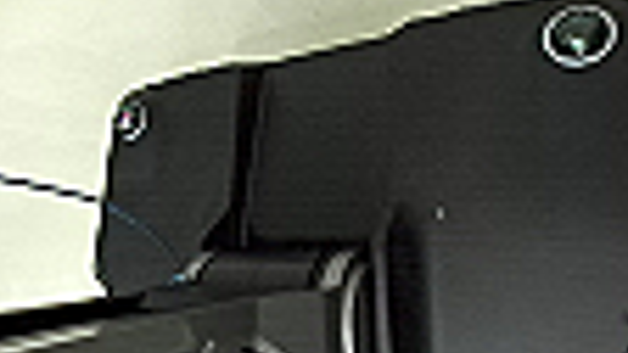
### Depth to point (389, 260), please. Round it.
Maybe 46 cm.

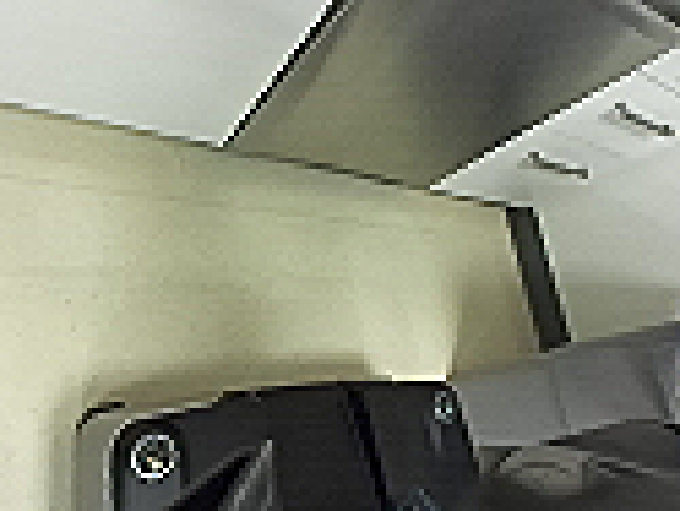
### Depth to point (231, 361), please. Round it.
Maybe 103 cm.

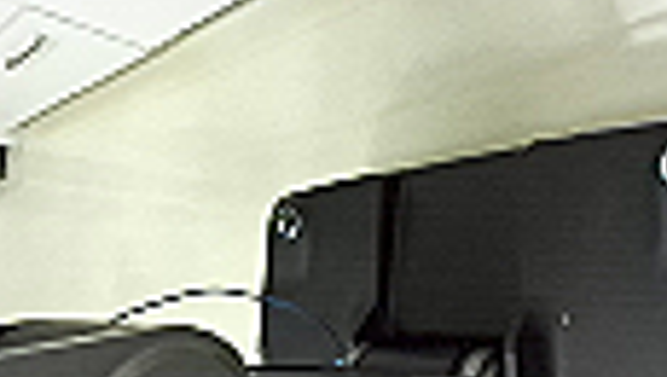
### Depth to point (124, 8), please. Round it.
Maybe 131 cm.

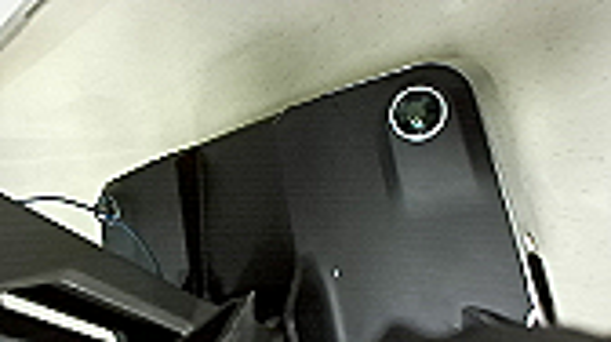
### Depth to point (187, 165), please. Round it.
Maybe 53 cm.

